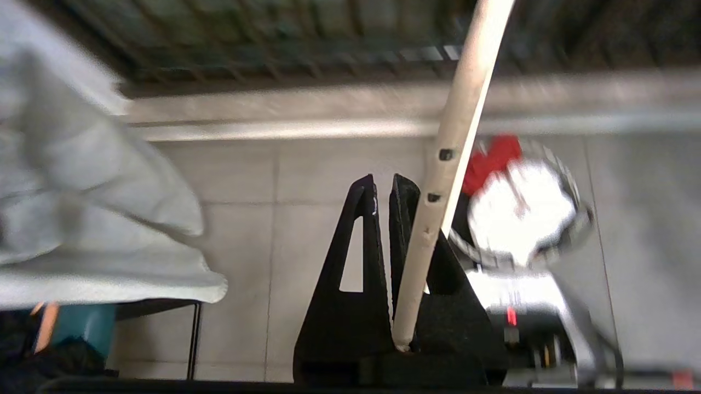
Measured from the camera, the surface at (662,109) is 1.177 m away.
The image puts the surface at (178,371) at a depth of 1.272 m.
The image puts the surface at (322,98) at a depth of 1.185 m.
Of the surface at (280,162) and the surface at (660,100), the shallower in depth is the surface at (660,100).
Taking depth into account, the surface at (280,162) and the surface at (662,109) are 1.353 m apart.
